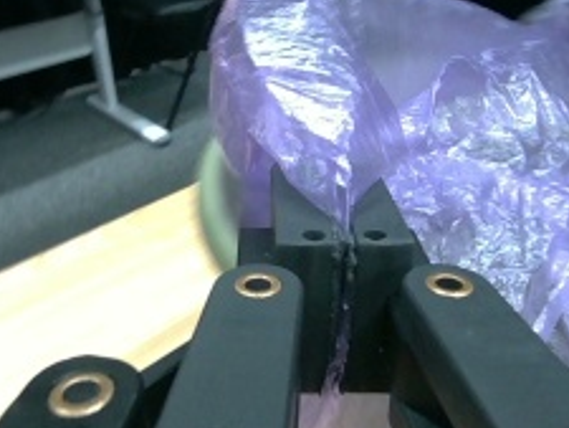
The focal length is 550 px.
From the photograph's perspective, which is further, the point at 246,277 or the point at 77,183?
the point at 77,183

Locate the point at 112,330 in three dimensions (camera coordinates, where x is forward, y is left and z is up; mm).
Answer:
(396, 124, -83)

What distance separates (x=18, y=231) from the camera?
152.2cm

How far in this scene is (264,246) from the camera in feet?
0.316

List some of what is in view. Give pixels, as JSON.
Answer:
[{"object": "bag", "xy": [446, 127]}]

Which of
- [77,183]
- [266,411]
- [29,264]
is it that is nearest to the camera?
[266,411]

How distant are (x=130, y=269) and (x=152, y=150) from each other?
1509 mm

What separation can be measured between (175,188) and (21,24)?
881 millimetres

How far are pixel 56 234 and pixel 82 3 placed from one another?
1021mm

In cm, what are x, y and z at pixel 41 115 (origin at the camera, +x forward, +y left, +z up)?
(210.5, 94.7, 38.5)

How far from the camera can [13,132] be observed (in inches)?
78.26

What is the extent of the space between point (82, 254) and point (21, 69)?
165.7 centimetres

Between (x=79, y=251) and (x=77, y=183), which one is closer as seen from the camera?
(x=79, y=251)

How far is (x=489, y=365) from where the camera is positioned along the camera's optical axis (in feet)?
0.201

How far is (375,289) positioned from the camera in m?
0.087

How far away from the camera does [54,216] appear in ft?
5.194

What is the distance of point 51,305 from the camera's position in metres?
0.416

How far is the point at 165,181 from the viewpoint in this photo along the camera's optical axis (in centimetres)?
175.4
